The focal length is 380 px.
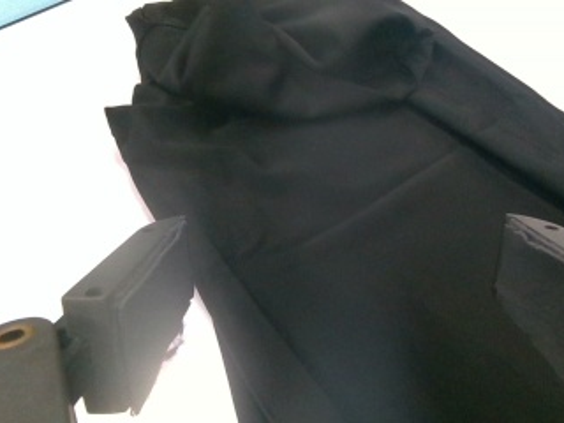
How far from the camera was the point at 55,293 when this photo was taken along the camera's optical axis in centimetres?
16.8

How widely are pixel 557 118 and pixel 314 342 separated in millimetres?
151

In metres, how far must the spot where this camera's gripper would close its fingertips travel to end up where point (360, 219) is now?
0.052

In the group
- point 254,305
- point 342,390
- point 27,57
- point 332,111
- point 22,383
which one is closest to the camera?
point 22,383

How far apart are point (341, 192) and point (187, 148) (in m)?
0.084

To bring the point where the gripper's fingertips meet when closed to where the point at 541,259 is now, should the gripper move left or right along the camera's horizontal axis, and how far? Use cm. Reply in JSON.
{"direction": "right", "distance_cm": 3.6}

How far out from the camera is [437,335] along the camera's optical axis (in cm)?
11.9

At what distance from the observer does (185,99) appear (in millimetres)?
224

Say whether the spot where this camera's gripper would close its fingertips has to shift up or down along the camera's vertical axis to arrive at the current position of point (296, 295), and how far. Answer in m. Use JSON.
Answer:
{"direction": "down", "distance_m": 0.024}

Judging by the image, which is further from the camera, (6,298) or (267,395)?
(6,298)

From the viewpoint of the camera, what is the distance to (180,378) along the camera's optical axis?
139 millimetres

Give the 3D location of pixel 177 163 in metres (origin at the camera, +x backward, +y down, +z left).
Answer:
(-0.197, -0.024, 0.052)

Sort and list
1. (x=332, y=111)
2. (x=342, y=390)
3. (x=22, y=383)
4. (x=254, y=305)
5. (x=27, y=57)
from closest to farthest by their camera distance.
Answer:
(x=22, y=383), (x=342, y=390), (x=254, y=305), (x=332, y=111), (x=27, y=57)

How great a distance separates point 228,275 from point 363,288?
5.3cm

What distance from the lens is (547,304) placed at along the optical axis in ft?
0.235

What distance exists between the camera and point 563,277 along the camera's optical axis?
68 millimetres

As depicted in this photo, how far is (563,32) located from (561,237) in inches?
8.17

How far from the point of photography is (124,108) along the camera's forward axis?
0.750 feet

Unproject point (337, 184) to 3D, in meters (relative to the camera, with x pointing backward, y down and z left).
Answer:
(-0.173, -0.012, -0.026)

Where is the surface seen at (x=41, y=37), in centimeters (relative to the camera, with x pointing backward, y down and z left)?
(-31.6, -13.8, 19.1)

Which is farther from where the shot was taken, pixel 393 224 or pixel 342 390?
pixel 393 224

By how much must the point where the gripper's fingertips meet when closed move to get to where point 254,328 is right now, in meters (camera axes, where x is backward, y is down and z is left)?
(-0.022, 0.034, 0.026)

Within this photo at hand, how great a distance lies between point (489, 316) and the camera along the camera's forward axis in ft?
0.395

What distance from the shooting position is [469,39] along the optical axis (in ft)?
0.735

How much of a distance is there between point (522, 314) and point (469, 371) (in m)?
0.039

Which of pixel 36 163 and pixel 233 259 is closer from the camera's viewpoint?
pixel 233 259

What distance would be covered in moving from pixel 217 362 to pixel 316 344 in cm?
3.3
